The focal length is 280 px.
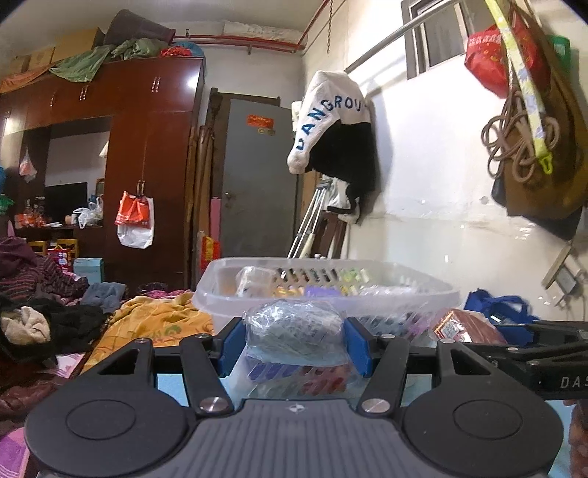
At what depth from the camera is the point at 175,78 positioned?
6.140ft

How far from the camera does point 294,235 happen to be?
2822 millimetres

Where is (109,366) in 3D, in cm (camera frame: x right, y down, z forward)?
(-6.3, 3.6, 7.2)

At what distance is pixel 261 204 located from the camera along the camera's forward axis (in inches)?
104.74

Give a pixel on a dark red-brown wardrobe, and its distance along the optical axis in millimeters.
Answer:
(146,146), 1949 millimeters

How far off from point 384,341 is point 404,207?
1.168 metres

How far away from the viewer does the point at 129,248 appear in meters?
2.058

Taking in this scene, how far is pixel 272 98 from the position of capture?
259.2cm

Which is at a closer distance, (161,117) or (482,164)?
(482,164)

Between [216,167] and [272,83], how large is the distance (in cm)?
117.2

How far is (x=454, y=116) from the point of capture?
0.795 meters

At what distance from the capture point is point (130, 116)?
1.832 metres

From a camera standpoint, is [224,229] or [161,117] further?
[224,229]

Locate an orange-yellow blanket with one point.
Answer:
[158, 320]

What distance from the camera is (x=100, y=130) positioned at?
204.0 cm

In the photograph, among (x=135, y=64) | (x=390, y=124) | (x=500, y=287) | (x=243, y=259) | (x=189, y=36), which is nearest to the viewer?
(x=243, y=259)

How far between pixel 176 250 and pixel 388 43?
214.9 cm

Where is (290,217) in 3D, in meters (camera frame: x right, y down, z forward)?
(-0.035, -0.448, 2.784)

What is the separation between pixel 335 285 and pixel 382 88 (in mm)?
1345

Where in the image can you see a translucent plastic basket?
[220,294]
